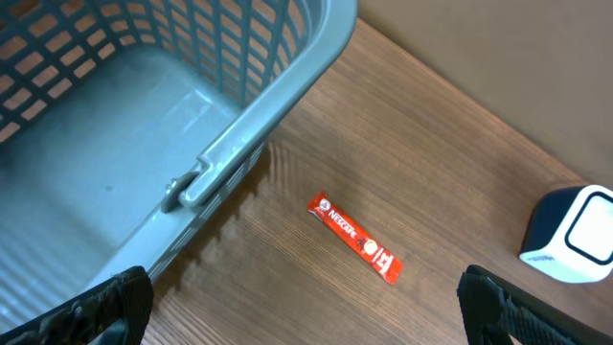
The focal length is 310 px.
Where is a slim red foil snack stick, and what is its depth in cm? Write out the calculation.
Position in the image: (386, 264)
Endpoints: (313, 198), (397, 275)
Span in the image = √((397 − 313)² + (275 − 198)²) = 114 px
Physical span ≈ 15.4 cm
Depth = focal length × physical span / span in the image = 310 × 15.4 / 114 = 41.9 cm
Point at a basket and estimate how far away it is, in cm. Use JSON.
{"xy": [151, 85], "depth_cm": 40.5}
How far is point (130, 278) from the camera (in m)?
0.085
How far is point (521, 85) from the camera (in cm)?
44.9
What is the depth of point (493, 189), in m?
0.481
